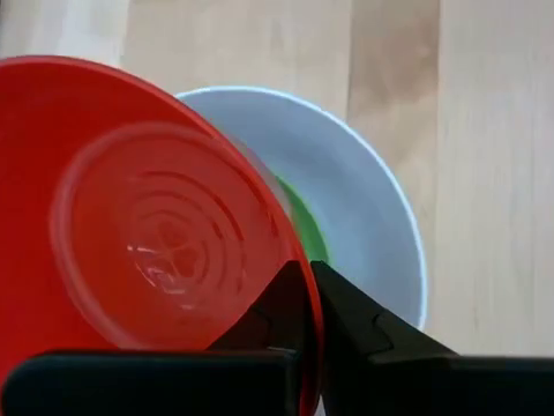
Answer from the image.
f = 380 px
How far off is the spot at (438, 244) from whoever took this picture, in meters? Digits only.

0.197

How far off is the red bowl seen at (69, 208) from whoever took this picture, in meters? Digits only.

0.132

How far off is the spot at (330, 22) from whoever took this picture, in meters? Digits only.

0.224

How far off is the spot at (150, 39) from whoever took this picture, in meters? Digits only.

0.241

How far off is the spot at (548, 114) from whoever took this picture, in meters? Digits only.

0.199

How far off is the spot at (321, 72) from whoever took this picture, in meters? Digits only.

0.221

